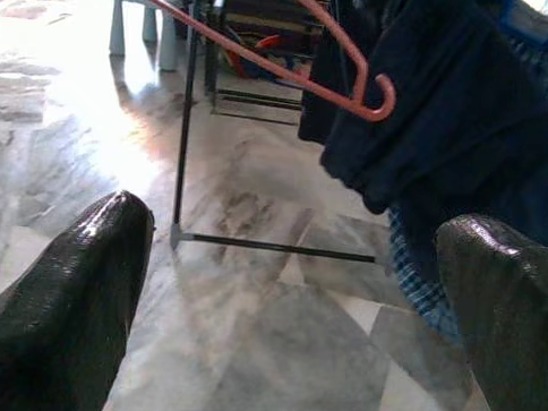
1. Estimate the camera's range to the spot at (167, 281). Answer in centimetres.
102.6 centimetres
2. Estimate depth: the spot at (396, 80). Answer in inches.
18.1 inches
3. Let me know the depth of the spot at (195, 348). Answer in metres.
0.914 metres
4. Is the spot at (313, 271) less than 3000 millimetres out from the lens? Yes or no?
Yes
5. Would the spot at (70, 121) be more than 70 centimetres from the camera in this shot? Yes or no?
Yes
